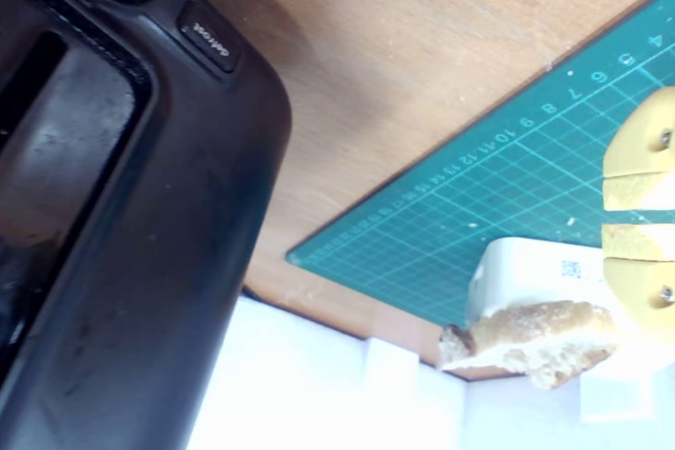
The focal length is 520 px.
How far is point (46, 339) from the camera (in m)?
0.147
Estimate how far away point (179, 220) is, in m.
0.190
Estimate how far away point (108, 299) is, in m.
0.164
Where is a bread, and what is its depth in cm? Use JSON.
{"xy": [548, 339], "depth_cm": 32.0}
